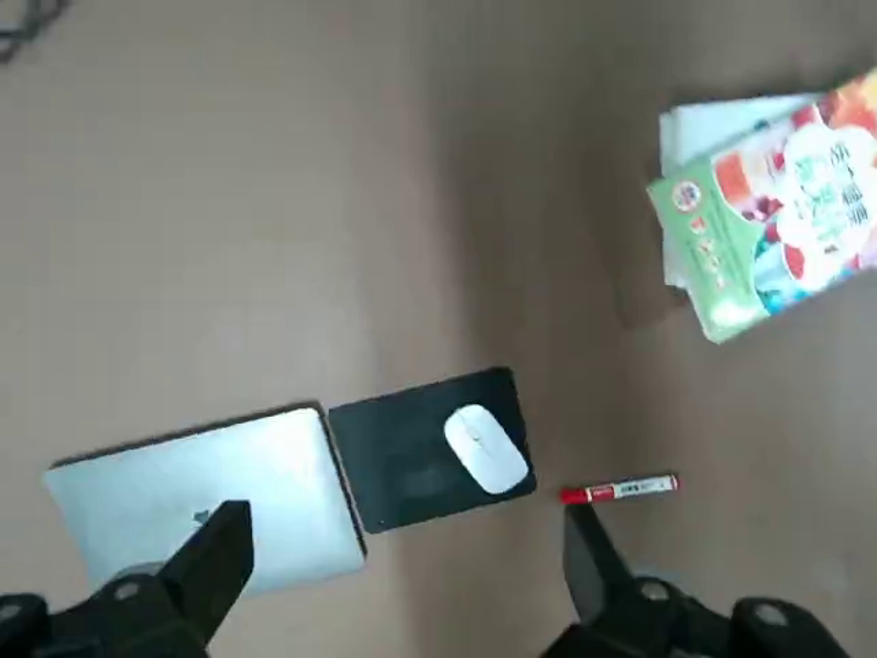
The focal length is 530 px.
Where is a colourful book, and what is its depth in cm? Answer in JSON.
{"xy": [765, 218], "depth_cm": 51.4}
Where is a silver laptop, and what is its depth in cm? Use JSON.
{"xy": [132, 503], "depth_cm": 58.3}
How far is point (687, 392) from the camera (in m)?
0.609
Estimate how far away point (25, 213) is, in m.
0.511
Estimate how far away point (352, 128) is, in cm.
51.5
